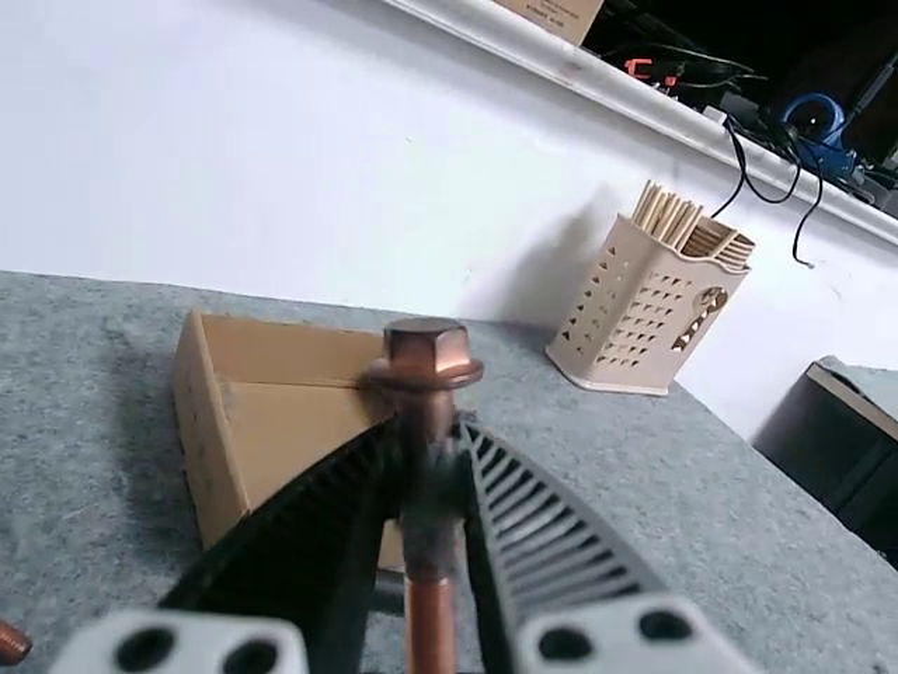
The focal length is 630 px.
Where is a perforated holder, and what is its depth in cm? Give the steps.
Location: (647, 305)
Opposite edges: (603, 389), (678, 253)
Apparent size = √((678 − 603)² + (389 − 253)²) = 155 px
True size ≈ 15.2 cm
Distance from the camera = focal length × true size ÷ apparent size = 630 × 15.2 ÷ 155 = 61.8 cm
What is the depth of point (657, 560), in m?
0.429
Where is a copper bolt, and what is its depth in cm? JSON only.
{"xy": [14, 642], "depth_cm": 22.3}
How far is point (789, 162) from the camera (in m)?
0.691
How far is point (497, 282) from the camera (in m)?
0.640
